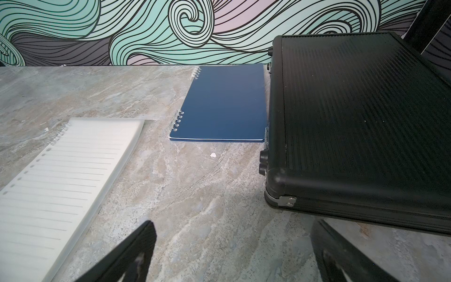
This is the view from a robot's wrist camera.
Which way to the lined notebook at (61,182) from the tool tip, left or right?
Left.
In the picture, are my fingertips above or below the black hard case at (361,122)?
Below.
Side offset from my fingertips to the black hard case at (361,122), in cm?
13.5 centimeters to the right.
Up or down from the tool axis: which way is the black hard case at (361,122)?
Up.
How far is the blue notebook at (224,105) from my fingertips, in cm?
22.7 centimeters.
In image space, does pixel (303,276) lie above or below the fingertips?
Below.
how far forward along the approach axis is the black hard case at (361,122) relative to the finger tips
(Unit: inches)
3.6 inches.
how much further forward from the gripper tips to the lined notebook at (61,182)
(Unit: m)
0.102 meters.
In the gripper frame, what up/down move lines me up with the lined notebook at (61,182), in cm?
5.6 centimeters down.
